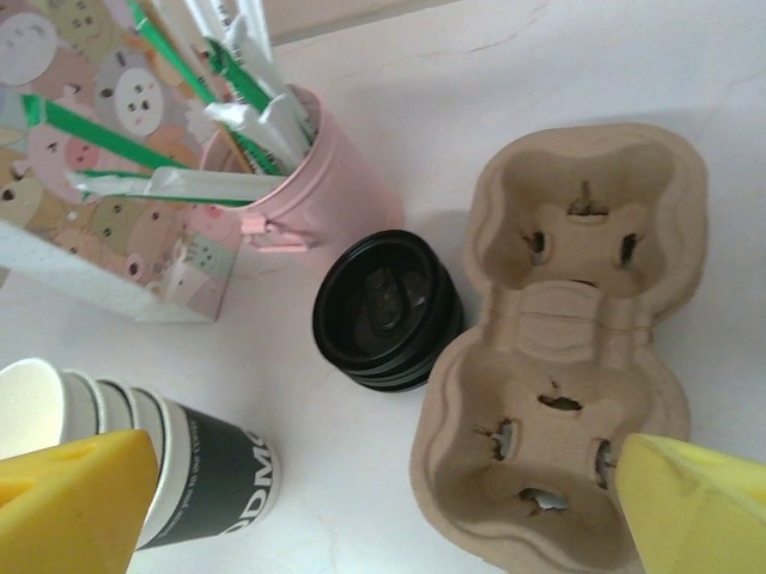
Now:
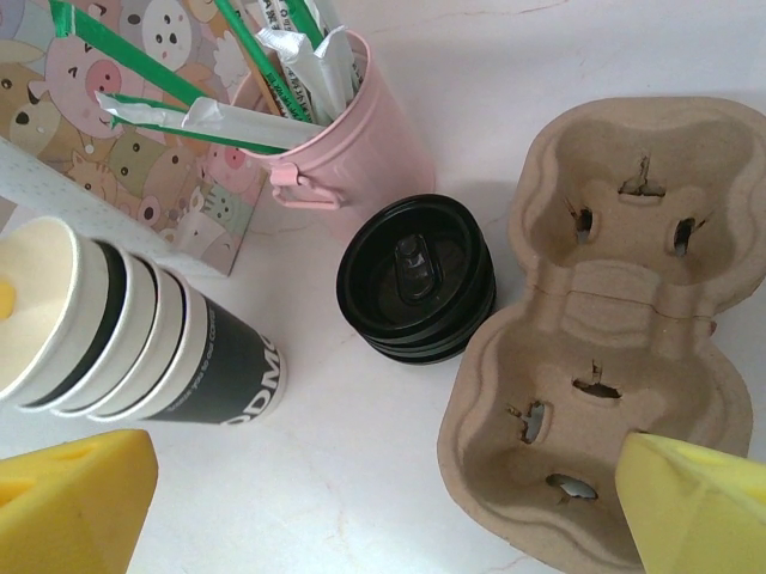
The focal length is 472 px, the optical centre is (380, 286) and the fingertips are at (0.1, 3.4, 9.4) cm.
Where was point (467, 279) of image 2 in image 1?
[429, 307]
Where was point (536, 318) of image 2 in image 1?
[495, 340]
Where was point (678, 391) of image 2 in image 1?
[631, 399]
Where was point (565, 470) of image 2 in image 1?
[536, 484]
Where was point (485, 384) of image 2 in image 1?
[450, 407]
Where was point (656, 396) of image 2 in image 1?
[614, 405]
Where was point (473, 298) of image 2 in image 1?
[438, 324]
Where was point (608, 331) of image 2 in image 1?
[557, 348]
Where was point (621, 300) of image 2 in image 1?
[567, 318]
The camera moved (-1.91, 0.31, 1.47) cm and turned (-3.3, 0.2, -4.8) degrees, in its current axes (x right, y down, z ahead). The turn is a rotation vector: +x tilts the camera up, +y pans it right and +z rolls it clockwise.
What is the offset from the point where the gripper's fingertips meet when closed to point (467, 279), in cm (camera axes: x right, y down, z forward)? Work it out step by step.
In image 1: (429, 307)
Lens distortion: small
Without the rotation = (429, 307) rotated by (3.3, -0.2, 4.8) degrees = (426, 284)
Shift in x = 426 - 467 = -41 px
Pixels from centre = 426 - 380 = 46 px
Depth = (focal length · move right - pixels from centre · move ahead) / shift = (472 · (-1.91) - 46 · 1.47) / (-41) = (-901.52 - 67.62) / (-41) = -969.14 / (-41) = 23.6 cm
Right of the camera = (x - centre x) · depth / focal length = (467 - 380) · 23.6 / 472 = 4.4 cm
Down from the camera = (y - centre y) · depth / focal length = (279 - 286) · 23.6 / 472 = -0.4 cm
Offset = (right, down, depth) - fingertips = (4.4, -0.4, 23.6) - (0.1, 3.4, 9.4) = (4.3, -3.8, 14.2) cm
Between the fingers? no
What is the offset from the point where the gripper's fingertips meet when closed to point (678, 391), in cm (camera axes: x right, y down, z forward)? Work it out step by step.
In image 1: (631, 399)
Lens distortion: small
Without the rotation = (631, 399) rotated by (3.3, -0.2, 4.8) degrees = (617, 391)
Shift in x = 617 - 678 = -61 px
Pixels from centre = 617 - 380 = 237 px
Depth = (focal length · move right - pixels from centre · move ahead) / shift = (472 · (-1.91) - 237 · 1.47) / (-61) = (-901.52 - 348.39) / (-61) = -1249.91 / (-61) = 20.5 cm
Right of the camera ≈ 13.1 cm
Down from the camera ≈ 4.6 cm
Offset = (right, down, depth) - fingertips = (13.1, 4.6, 20.5) - (0.1, 3.4, 9.4) = (13.0, 1.2, 11.1) cm
Between the fingers? no
